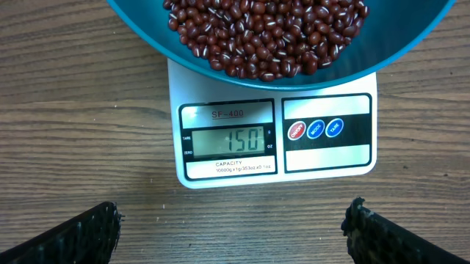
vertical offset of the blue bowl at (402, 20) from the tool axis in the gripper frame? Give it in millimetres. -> up 70mm
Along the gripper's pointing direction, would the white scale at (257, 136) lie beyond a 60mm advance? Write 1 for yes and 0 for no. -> 1
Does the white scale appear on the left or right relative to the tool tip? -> right
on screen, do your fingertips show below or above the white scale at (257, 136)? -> below
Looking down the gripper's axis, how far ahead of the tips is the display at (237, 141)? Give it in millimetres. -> 83mm
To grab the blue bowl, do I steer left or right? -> right
